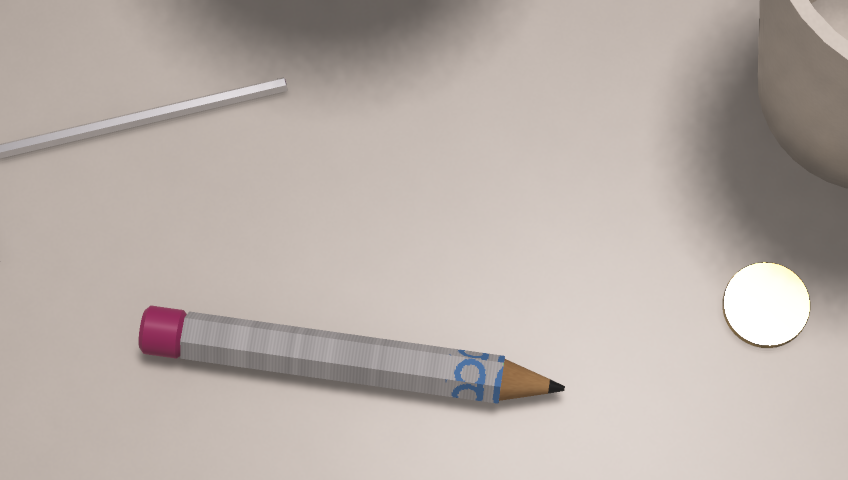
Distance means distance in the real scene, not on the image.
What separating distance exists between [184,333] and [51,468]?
0.04 metres

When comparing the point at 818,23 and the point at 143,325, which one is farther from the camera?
the point at 143,325

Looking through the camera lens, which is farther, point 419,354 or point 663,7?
point 663,7

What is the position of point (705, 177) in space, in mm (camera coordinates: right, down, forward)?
(62, -14, 506)

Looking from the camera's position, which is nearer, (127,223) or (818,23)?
(818,23)

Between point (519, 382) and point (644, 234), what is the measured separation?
0.05 meters

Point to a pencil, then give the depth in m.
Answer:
[337,356], 0.485 m

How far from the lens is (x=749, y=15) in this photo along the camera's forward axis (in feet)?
1.70

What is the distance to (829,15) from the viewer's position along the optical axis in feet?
1.68

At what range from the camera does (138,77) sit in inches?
20.25

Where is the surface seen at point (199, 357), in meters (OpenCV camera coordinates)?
(-0.048, 0.025, 0.489)

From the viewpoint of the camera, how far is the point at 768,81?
48.4 cm

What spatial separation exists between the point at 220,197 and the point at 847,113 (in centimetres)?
14.1

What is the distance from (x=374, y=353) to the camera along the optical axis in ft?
1.59

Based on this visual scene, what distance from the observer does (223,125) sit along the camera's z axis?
51.1cm

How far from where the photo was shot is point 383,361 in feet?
1.59

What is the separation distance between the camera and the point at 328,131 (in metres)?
0.51

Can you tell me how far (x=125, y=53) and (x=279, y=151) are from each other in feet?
0.14
